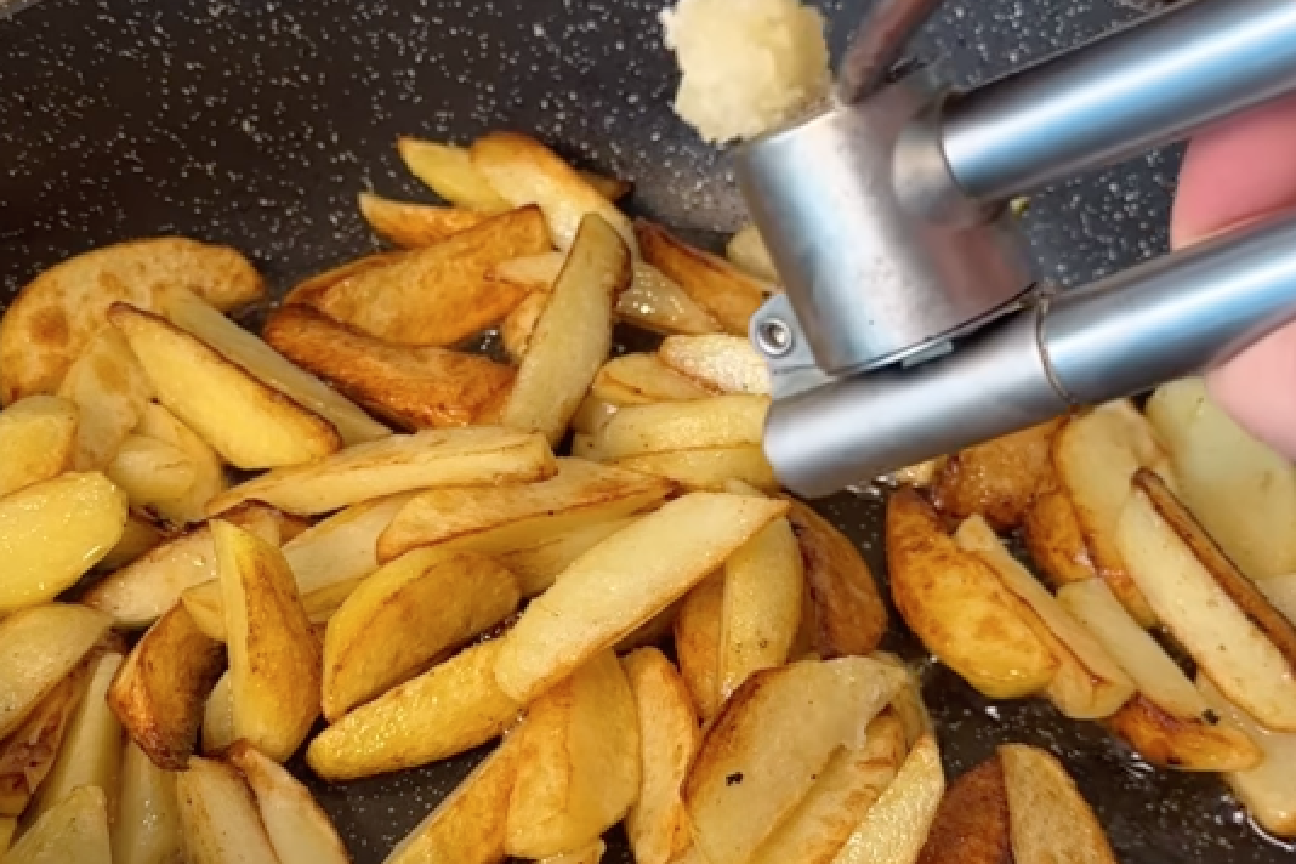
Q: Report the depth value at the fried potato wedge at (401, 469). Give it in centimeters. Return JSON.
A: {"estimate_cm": 52.2}
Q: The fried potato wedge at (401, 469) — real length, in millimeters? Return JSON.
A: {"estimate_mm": 66}
